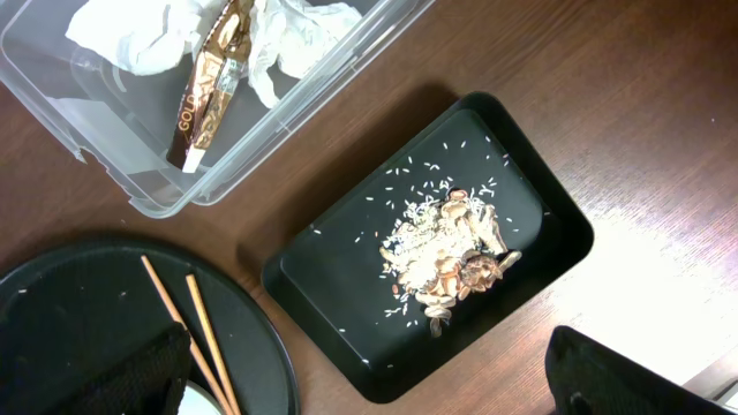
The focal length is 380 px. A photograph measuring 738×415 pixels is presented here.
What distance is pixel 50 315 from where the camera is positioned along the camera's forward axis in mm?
392

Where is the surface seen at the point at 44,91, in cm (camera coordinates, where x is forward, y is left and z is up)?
(27.4, 23.8, 8.5)

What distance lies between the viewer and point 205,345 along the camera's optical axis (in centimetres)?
39.5

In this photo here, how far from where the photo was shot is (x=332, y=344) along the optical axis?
1.264 feet

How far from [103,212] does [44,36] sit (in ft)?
0.550

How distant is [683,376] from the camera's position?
40.3cm

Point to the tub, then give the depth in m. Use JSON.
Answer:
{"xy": [129, 152], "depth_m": 0.308}

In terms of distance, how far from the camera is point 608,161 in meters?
0.372

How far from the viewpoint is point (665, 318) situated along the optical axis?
1.293 ft

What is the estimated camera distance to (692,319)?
15.52 inches

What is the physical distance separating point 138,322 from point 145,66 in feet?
0.851

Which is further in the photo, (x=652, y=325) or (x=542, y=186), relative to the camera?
(x=652, y=325)

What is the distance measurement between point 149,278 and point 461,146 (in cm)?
34.6

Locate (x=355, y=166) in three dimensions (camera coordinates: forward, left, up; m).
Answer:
(0.373, 0.010, 0.039)

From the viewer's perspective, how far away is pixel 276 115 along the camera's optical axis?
0.283m

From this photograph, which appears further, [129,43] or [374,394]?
[374,394]

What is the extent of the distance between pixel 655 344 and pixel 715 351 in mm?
64
